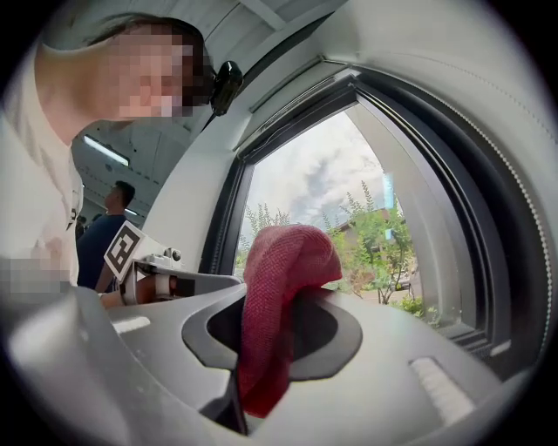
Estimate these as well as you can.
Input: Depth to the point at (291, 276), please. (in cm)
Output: 7.3 cm
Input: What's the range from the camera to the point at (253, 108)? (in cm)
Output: 95.8 cm
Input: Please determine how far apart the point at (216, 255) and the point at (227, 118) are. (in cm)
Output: 91.7 cm
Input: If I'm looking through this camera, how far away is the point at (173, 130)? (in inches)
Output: 50.8 in
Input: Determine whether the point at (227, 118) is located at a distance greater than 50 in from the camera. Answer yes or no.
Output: no
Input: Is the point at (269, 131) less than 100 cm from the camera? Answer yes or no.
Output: yes
